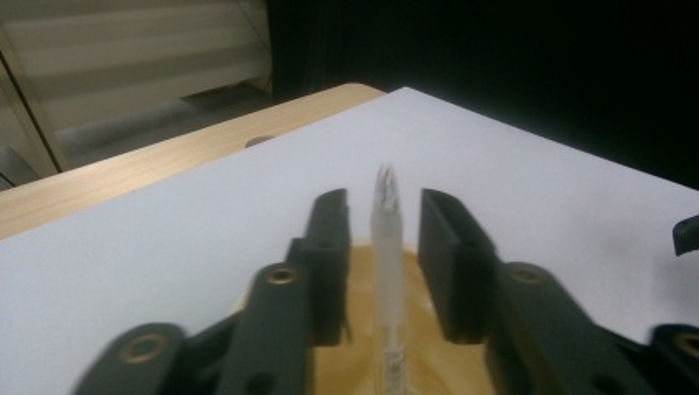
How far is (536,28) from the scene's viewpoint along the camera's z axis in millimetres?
593

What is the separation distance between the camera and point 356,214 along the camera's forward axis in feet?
0.968

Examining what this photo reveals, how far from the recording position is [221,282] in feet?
0.754

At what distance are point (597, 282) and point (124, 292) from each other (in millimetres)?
321

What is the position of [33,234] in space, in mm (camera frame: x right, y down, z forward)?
(-220, 26, 248)

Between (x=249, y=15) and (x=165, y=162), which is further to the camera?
(x=249, y=15)

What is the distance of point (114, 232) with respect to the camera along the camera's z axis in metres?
0.256

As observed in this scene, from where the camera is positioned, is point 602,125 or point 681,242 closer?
point 681,242

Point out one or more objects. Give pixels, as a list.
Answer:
- clear plastic pen (384, 247)

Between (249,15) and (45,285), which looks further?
(249,15)

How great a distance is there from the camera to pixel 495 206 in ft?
1.052

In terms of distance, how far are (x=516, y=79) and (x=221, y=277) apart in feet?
2.047

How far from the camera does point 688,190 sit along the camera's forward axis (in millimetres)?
375

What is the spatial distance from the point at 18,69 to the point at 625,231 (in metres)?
1.432

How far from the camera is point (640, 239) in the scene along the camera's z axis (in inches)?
11.82

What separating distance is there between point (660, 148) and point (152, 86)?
1.469 metres

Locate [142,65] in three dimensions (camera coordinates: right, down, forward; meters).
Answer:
(-0.731, -0.469, 1.259)

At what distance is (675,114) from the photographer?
1.700 ft
